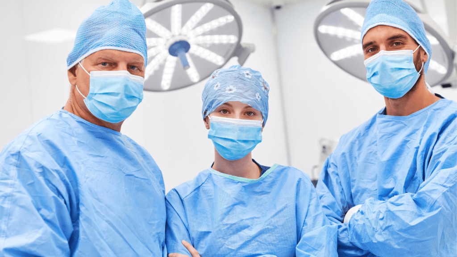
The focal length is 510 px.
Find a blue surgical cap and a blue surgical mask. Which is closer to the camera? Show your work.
Blue surgical cap: at (235, 90), depth ≈ 135.7 cm
Blue surgical mask: at (113, 94), depth ≈ 122.2 cm
Comparison: 122.2 < 135.7
Answer: blue surgical mask
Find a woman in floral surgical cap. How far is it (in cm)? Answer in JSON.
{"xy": [243, 186], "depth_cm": 134.6}
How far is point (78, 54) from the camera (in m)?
1.240
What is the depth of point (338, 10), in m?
1.590
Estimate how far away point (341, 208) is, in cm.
146.1
